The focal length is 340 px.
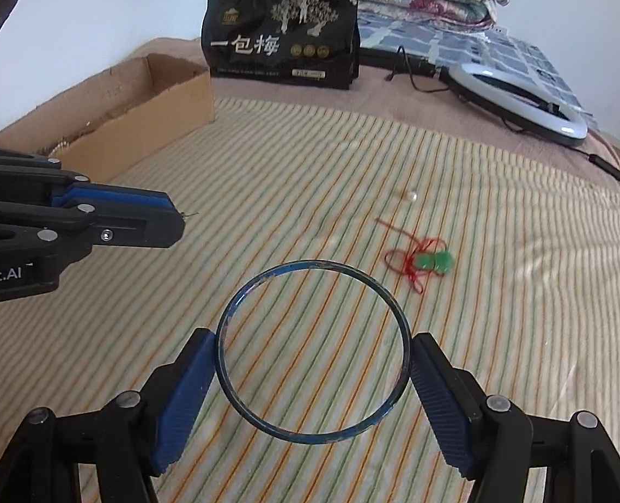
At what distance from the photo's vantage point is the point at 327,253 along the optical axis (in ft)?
0.759

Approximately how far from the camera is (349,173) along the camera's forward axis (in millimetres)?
289

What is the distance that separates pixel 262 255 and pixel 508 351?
0.580 feet

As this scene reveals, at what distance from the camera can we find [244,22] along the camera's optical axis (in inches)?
15.80

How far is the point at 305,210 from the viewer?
25.7 centimetres

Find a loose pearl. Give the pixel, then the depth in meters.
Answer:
(411, 196), 0.264 meters

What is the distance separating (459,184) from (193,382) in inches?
10.69

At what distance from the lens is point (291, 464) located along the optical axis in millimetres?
143

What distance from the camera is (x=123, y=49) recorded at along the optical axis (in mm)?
560

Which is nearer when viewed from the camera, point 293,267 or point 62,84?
point 293,267

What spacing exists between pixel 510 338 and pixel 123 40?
83.6cm

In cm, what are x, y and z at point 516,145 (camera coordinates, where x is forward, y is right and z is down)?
(34.8, 25.9, -13.2)

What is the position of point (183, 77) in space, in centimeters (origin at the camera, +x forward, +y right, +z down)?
(35.6, -15.8, -21.7)

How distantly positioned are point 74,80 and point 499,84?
0.828 metres

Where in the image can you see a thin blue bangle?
(314, 351)

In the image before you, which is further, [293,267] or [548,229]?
[548,229]

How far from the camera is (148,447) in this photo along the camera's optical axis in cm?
6.2

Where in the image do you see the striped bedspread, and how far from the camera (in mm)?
[552, 304], 199 mm

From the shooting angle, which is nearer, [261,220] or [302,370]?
[302,370]

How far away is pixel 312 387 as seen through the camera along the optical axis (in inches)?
6.71
